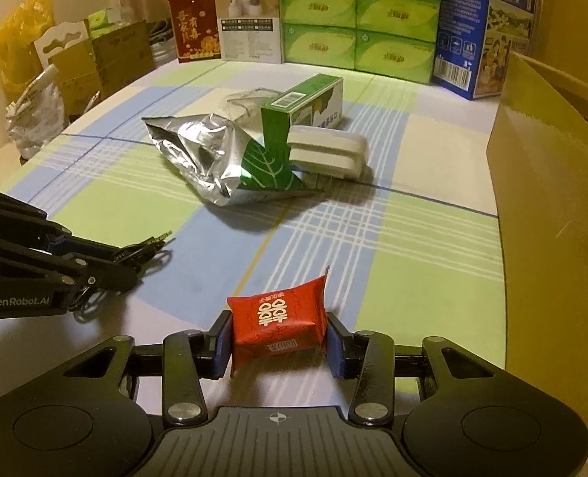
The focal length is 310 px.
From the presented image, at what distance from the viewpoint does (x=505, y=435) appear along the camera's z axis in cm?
4.3

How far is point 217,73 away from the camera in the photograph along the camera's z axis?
494 mm

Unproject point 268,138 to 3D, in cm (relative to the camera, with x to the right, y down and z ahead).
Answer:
(-2.2, -9.0, 27.6)

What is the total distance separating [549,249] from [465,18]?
41.9cm

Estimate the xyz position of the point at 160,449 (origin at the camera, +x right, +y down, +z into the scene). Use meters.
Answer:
(-0.023, 0.037, 0.043)

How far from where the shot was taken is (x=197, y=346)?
0.307 feet

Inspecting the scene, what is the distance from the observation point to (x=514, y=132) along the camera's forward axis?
0.700 feet

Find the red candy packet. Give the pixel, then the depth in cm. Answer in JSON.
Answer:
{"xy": [278, 323], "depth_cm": 12.5}

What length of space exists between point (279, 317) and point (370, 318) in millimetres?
75

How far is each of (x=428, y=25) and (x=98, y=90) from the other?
3.534ft

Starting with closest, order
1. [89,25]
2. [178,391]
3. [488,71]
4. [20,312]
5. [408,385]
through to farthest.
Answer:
[178,391] < [20,312] < [408,385] < [488,71] < [89,25]

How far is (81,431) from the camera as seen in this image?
0.041 meters

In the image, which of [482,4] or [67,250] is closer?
[67,250]

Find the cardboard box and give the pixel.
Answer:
(555, 212)

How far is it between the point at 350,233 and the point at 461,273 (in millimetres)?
87

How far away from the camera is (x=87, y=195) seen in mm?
271

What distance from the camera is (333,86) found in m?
0.299

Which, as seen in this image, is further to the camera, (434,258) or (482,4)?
(482,4)

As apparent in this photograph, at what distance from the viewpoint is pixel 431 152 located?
1.013 ft
